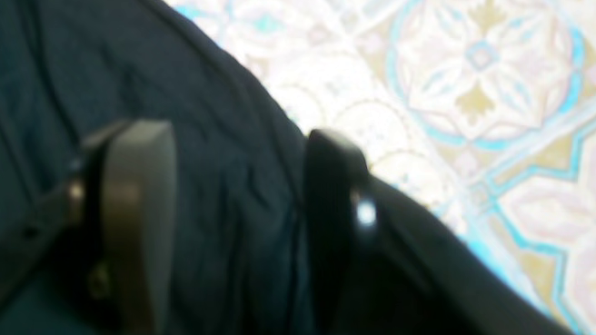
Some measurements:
Input: If I'm looking through this camera, how far away is the spot at (364, 304)?
A) 18.8 cm B) 9.2 cm C) 38.7 cm
Output: B
Input: If I'm looking through this camera, how far away is the spot at (535, 170)?
A) 49.2 cm B) 23.4 cm
Output: B
Input: I need the actual distance from the spot at (104, 20) to the spot at (568, 85), not the on-screen one.
A) 6.2 cm B) 22.1 cm C) 11.7 cm
Output: B
Input: How far off is the spot at (393, 261) from whoever took this picture?
A) 8.1 cm B) 2.4 cm C) 4.4 cm
Output: A
Input: Give me the depth of the spot at (76, 69).
A) 11.1 cm B) 50.6 cm C) 23.7 cm D) 108.0 cm
Output: C
Input: Estimate the distance from the camera to the spot at (594, 277).
A) 13.8 cm B) 22.3 cm
Output: B
Input: Estimate, in the real 3D scene, the distance from the spot at (535, 170) to the spot at (76, 69).
A) 21.8 cm B) 14.0 cm
Output: A
Input: Tell me the distance between the camera and the spot at (104, 20).
A) 13.9 cm B) 7.9 cm C) 43.2 cm D) 24.5 cm
Output: D
